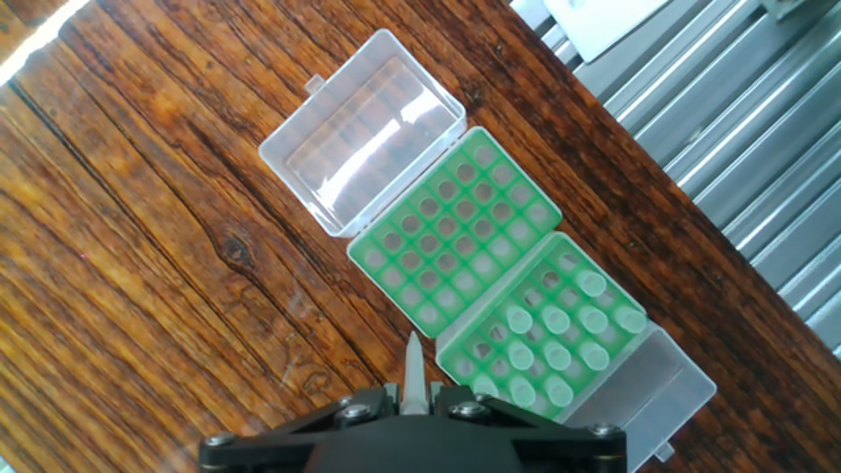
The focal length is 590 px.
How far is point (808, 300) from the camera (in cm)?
54.2
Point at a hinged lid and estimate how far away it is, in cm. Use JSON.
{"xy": [377, 122], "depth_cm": 50.4}
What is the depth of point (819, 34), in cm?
51.9
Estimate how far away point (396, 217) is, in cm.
38.9
